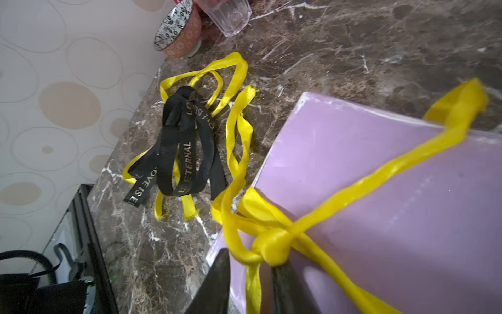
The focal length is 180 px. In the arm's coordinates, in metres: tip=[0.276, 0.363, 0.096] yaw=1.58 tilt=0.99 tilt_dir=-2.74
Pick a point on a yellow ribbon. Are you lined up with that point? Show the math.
Yellow ribbon: pixel (271, 245)
Where the gripper would land if it went straight down: (250, 256)
Offset right in the image: about 0.018 m
Offset up in the image: about 0.006 m
Image right, in the arm's axes = (cos(yaw), sin(yaw)) = (cos(1.58), sin(1.58)) = (-0.009, 1.000)
Image up, in the arm's axes = (-sin(yaw), cos(yaw)) = (-1.000, -0.009)
Move = offset right * image right + offset up * image up = 0.018 * (-0.009, 1.000) + 0.006 * (-1.000, -0.009) = (-0.006, 0.018) m
Target = tip + move = (0.276, 0.363) + (-0.006, 0.018) = (0.270, 0.381) m
Distance to move = sqrt((-0.006)^2 + 0.018^2) = 0.019 m
Lined up (within 0.02 m)? 0.019 < 0.02, so yes
